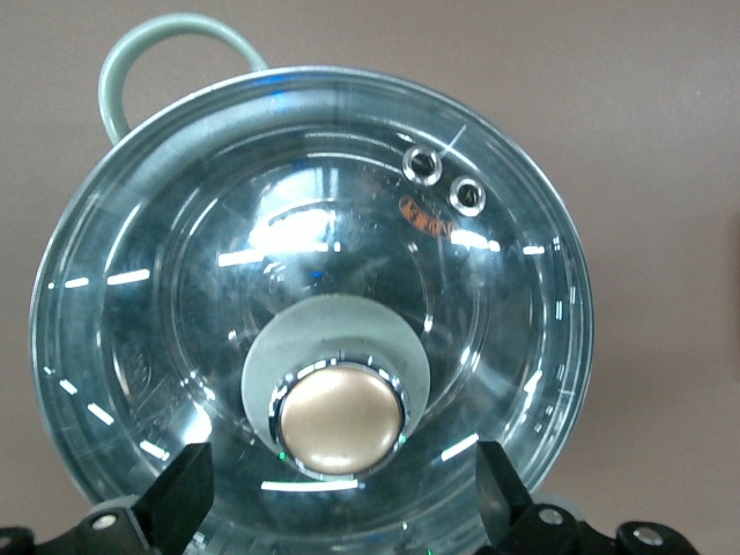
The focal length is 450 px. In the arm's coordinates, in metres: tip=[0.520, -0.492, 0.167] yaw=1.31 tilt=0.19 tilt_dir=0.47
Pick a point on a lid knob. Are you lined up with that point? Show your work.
Lid knob: pixel (338, 417)
Spot straight below the gripper: (345, 451)
Gap right in the image ≈ -0.003 m
Gap up in the image ≈ 0.021 m
Image right, in the arm's axes = (cos(yaw), sin(yaw)) = (cos(1.31), sin(1.31)) = (0.258, 0.966)
Image up, in the arm's axes = (-sin(yaw), cos(yaw)) = (-0.966, 0.258)
Move = gap right * image right + gap up * image up = -0.003 * (0.258, 0.966) + 0.021 * (-0.966, 0.258) = (-0.021, 0.003) m
Goal = tip + move = (0.520, -0.492) + (-0.021, 0.003) = (0.499, -0.489) m
Length of the move = sqrt((-0.021)^2 + 0.003^2) = 0.021 m
Lined up (within 0.02 m)? 0.021 >= 0.02, so no
